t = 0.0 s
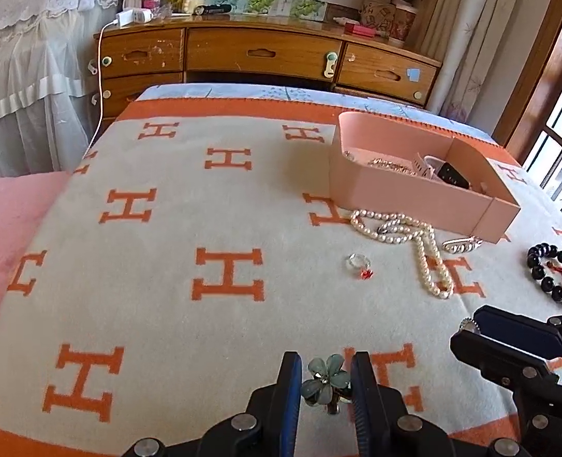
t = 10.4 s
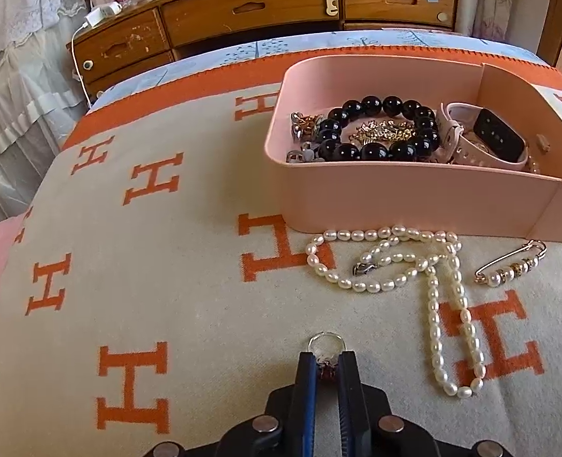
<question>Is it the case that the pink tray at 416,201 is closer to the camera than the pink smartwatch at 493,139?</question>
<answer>Yes</answer>
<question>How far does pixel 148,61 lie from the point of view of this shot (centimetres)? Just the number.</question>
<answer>84.2</answer>
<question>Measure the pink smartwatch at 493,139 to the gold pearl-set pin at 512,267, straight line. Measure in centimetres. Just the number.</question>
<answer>9.9</answer>
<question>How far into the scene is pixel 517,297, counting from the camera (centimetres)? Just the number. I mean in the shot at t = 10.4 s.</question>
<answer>12.1</answer>
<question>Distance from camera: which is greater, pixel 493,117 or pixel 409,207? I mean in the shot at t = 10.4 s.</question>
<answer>pixel 493,117</answer>
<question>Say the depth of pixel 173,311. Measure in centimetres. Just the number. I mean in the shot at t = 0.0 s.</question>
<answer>17.9</answer>
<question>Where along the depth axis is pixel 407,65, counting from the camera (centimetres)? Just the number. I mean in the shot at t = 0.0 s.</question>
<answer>91.6</answer>
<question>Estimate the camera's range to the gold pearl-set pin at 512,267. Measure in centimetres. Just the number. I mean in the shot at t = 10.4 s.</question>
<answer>12.7</answer>
